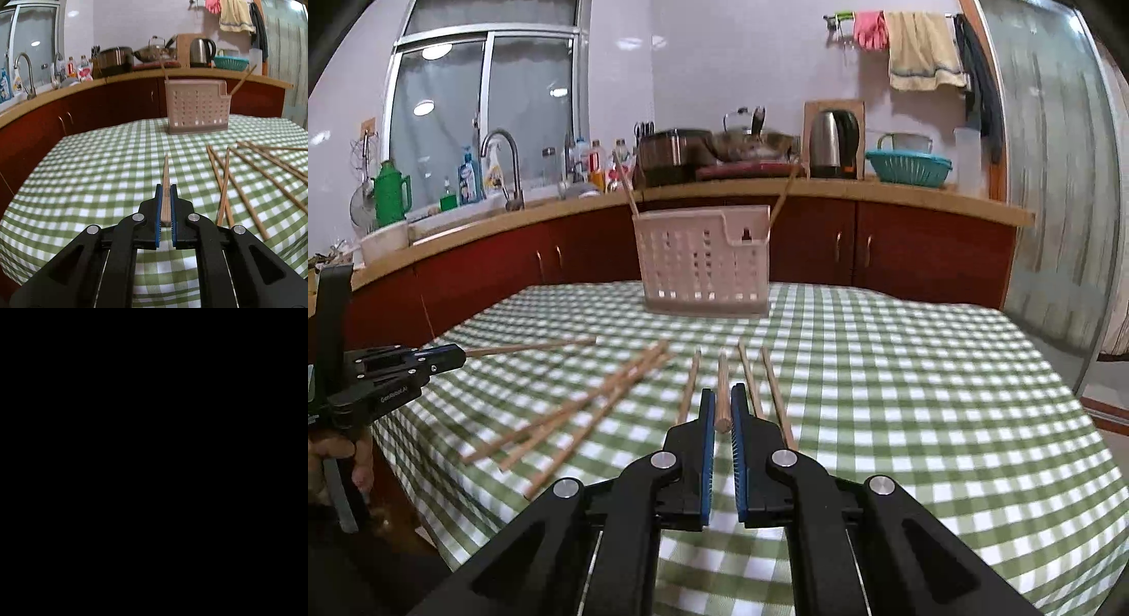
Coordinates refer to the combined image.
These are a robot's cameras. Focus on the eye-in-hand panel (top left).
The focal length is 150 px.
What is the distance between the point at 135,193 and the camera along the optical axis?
8.92 inches

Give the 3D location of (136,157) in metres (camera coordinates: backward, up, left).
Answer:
(-0.320, -0.008, 0.038)

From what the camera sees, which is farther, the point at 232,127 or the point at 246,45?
the point at 246,45

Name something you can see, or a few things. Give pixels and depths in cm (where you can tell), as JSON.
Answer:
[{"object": "wooden chopstick", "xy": [166, 175]}, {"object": "sink tap", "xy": [31, 75]}, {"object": "pink perforated utensil basket", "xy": [196, 108], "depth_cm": 35.9}, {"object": "kettle", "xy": [200, 52], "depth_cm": 72.9}, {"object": "red-fronted kitchen counter", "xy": [119, 99], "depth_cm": 88.0}, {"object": "teal basket", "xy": [230, 62], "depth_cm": 75.1}]

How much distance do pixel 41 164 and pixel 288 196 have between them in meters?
0.593

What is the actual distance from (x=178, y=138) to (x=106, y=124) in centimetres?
67.8

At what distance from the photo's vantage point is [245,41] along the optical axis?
2.525 ft

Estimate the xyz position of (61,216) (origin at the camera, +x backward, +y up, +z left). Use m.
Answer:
(-0.187, -0.101, 0.152)

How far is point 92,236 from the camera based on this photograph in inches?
2.23

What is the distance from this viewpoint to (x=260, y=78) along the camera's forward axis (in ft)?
1.696

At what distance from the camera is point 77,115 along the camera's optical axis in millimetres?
675

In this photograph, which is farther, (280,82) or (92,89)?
(92,89)

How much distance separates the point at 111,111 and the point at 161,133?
2.170 ft

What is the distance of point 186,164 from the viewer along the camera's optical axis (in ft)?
0.919

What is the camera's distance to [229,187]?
0.210 m

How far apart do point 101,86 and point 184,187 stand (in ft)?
2.790

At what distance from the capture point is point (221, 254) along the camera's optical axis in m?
0.044

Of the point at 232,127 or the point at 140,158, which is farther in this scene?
the point at 232,127
